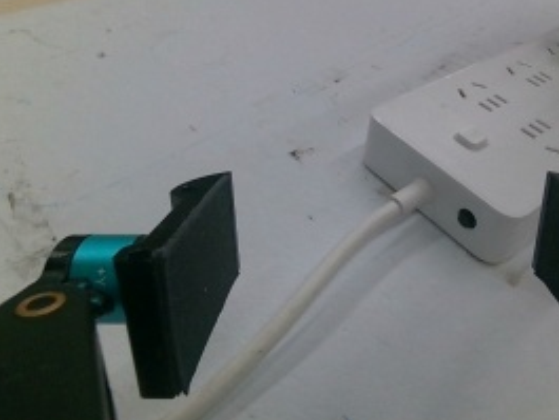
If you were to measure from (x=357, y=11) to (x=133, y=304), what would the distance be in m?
0.335

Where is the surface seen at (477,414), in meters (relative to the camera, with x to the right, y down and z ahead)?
(0.065, 0.067, 0.143)

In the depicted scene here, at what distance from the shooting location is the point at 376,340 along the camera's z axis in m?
0.163

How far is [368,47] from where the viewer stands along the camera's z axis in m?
0.313

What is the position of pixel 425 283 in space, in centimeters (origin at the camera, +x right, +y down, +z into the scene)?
(5.9, 3.0, 17.8)

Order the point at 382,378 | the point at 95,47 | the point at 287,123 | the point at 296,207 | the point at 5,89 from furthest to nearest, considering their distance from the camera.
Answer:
the point at 95,47
the point at 5,89
the point at 287,123
the point at 296,207
the point at 382,378

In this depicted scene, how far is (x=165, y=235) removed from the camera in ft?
0.263

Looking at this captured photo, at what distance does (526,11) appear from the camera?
358 millimetres

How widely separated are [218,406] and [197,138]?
139 millimetres

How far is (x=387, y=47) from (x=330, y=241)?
18.2 centimetres

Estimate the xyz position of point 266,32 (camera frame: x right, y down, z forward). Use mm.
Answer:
(-8, -126, 327)

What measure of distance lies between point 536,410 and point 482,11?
0.325 m

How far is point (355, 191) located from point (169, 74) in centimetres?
14.5

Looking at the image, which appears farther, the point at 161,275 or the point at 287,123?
the point at 287,123

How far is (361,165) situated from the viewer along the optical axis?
0.228 m

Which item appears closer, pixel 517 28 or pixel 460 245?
pixel 460 245

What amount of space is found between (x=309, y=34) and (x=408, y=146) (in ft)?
0.554

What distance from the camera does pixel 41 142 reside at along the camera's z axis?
0.246 metres

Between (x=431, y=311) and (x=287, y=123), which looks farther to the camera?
(x=287, y=123)

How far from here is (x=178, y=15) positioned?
13.57 inches

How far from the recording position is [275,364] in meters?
0.160

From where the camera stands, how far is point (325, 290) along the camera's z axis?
0.179m

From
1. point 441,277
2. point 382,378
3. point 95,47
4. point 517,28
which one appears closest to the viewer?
point 382,378
